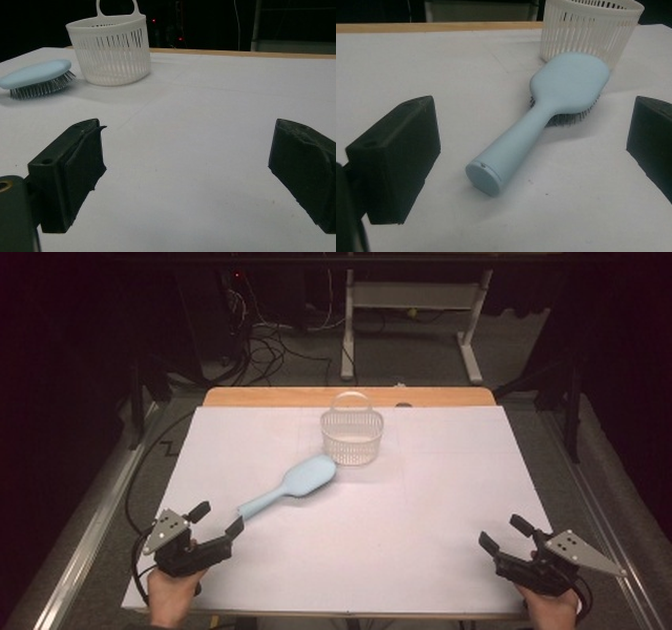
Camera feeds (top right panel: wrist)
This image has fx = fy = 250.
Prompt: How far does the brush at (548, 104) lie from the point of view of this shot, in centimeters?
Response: 23.1

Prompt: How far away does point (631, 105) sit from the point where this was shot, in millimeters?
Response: 308

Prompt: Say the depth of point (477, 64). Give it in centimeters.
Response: 34.4

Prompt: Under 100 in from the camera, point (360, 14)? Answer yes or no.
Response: yes

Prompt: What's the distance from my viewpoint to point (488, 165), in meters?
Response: 0.169

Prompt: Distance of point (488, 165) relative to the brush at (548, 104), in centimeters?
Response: 9.4

